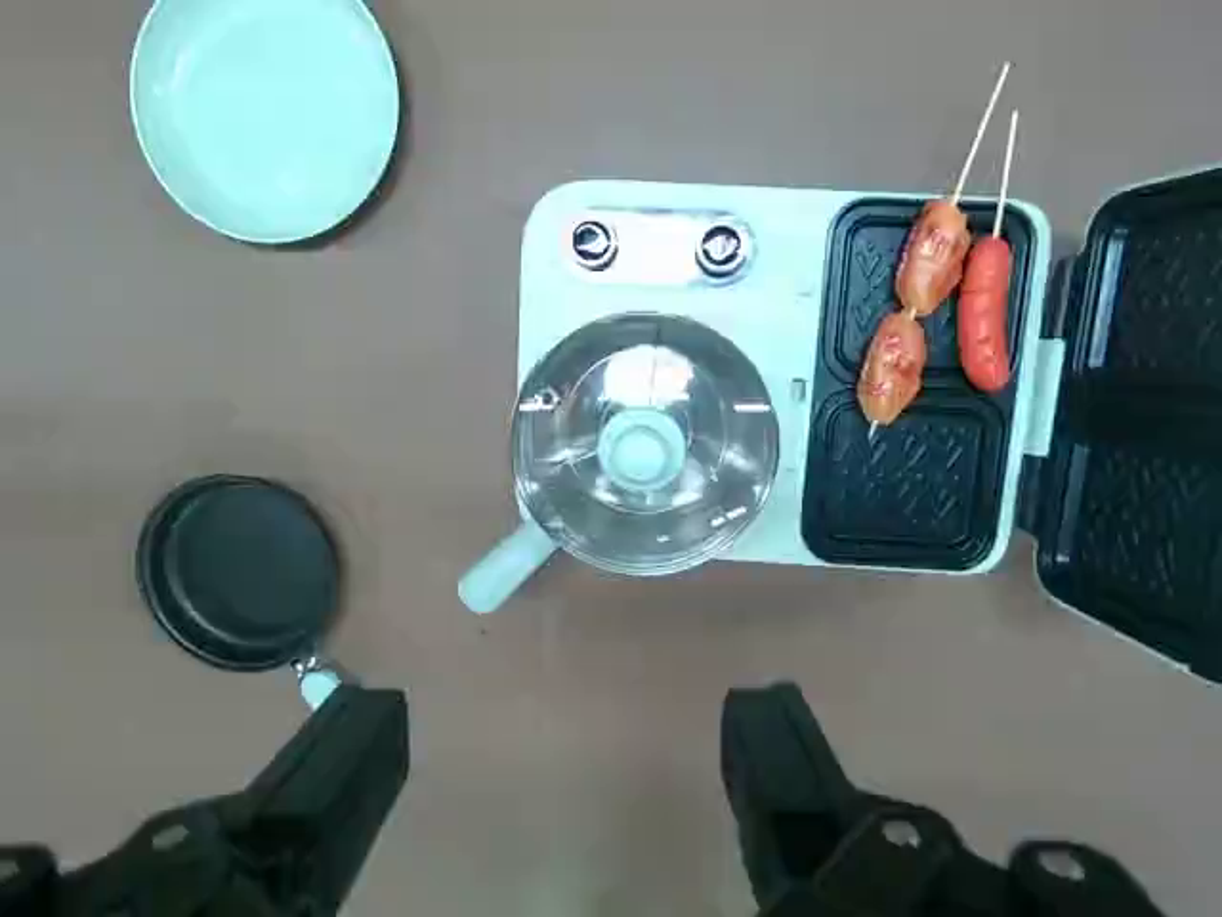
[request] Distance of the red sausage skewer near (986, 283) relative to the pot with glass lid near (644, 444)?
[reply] roughly 25.8 cm
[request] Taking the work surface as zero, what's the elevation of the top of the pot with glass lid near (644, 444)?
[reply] roughly 17.4 cm
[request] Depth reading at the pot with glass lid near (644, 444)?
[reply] roughly 39.9 cm
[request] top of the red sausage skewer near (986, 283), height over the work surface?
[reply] roughly 7.2 cm
